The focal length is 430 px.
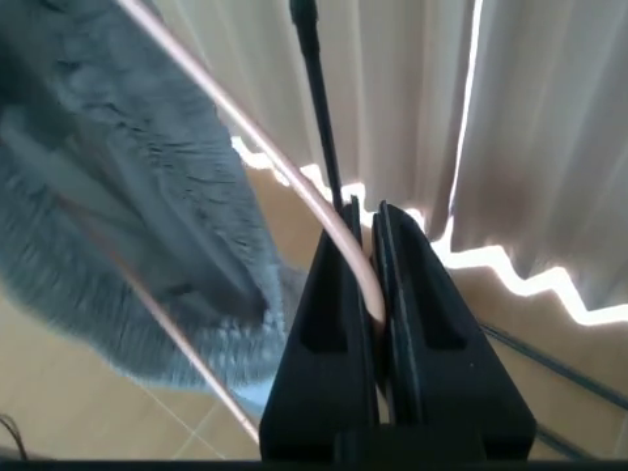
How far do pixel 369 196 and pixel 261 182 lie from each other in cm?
43.9

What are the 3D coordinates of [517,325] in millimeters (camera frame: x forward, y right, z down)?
(1050, 519, 228)

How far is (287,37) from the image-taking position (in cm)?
93.7

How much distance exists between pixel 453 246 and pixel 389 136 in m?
0.405

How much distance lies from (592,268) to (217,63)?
1087 millimetres

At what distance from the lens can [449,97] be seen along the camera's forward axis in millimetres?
806

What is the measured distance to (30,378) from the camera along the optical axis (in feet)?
4.172

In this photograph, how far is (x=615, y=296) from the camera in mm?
959

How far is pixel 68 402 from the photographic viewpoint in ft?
3.951

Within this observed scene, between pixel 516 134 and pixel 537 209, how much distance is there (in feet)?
0.693

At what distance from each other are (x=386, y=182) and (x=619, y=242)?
55.2 centimetres

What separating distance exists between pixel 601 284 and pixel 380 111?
0.658 meters

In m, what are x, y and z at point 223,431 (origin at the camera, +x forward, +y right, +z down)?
(1.061, -0.221, 0.482)

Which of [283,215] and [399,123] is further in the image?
[283,215]

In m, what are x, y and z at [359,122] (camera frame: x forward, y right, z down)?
(1.005, 0.110, -0.267)

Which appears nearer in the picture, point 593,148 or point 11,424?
point 593,148

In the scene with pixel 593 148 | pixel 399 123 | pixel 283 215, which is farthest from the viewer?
pixel 283 215

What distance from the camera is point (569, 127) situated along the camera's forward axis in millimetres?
717

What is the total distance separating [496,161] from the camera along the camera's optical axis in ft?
2.857

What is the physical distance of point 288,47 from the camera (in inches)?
37.82

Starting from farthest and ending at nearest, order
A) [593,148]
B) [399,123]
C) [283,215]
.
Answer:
[283,215], [399,123], [593,148]

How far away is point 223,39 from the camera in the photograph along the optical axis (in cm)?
108.8
